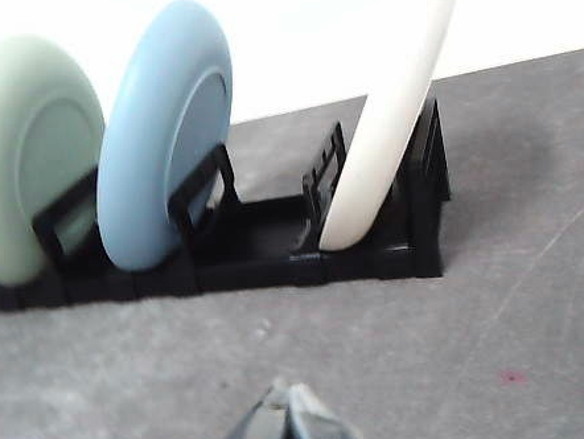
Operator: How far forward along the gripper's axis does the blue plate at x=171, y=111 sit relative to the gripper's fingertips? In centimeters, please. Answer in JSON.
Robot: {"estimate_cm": 27}
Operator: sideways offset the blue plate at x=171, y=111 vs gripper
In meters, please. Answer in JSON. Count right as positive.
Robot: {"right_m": -0.07}
